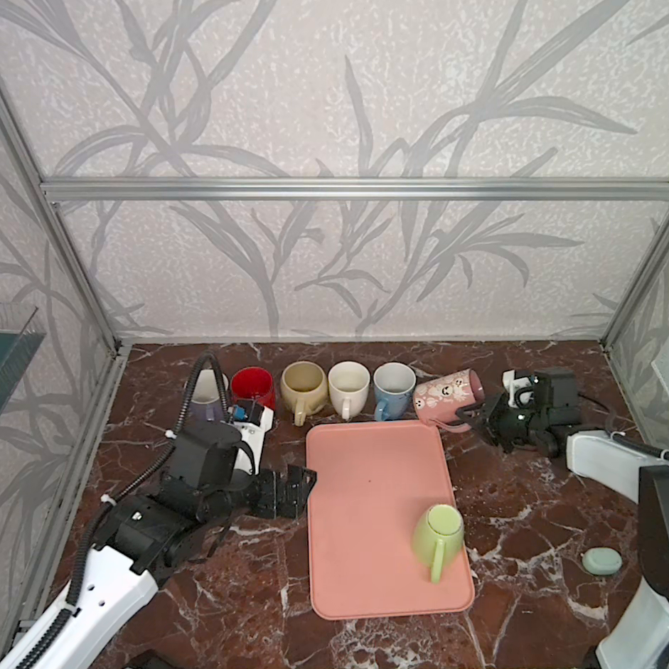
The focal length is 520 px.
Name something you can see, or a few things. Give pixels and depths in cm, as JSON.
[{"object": "beige speckled round mug", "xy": [301, 384], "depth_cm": 110.6}]
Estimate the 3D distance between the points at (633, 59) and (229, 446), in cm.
86.7
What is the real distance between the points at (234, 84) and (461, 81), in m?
0.371
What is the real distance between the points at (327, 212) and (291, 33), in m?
0.311
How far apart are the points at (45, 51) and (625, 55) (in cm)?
90.4
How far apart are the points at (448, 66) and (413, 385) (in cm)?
54.4
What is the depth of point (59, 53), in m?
0.805
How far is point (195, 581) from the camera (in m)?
0.881
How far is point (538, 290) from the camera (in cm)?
118.4
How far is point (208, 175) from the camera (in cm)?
96.4
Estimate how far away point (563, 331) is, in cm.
128.4
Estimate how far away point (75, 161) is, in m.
0.945
